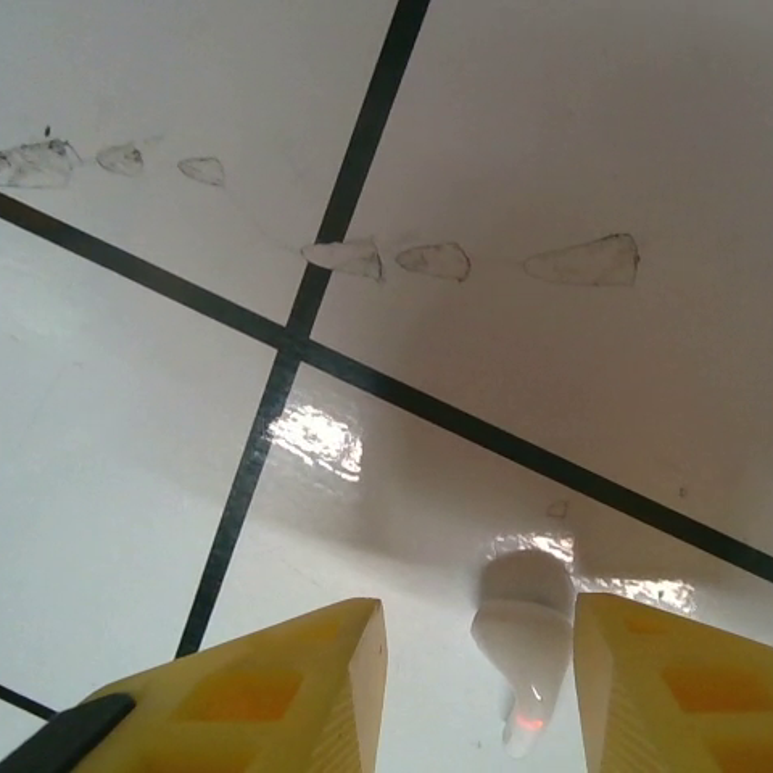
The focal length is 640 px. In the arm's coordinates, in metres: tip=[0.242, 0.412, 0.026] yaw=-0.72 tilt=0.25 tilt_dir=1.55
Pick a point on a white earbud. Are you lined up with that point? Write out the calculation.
White earbud: at (522, 644)
Going straight down, the gripper lands at: (490, 581)
Error right in the image ~ 0.005 m
Error up in the image ~ -0.012 m
Image right, in the arm's axes = (cos(yaw), sin(yaw)) = (cos(-0.72), sin(-0.72)) = (0.752, -0.659)
Image up, in the arm's axes = (-sin(yaw), cos(yaw)) = (0.659, 0.752)
Move = error right * image right + error up * image up = 0.005 * (0.752, -0.659) + (-0.012) * (0.659, 0.752) = (-0.004, -0.012) m
Target = tip + move = (0.242, 0.412) + (-0.004, -0.012) = (0.238, 0.400) m
Distance to move = sqrt((-0.004)**2 + (-0.012)**2) = 0.013 m
Lined up (within 0.02 m)? 0.013 < 0.02, so yes
